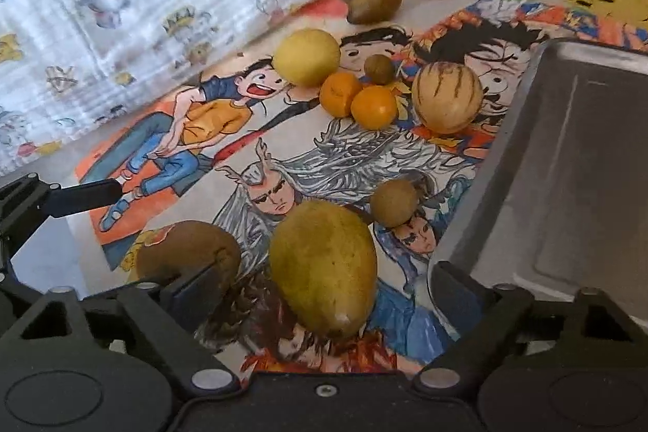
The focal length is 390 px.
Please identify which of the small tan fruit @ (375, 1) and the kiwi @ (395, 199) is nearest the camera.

the kiwi

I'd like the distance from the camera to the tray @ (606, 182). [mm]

207 mm

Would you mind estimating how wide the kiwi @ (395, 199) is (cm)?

3.0 cm

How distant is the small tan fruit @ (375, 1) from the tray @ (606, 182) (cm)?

30.6 cm

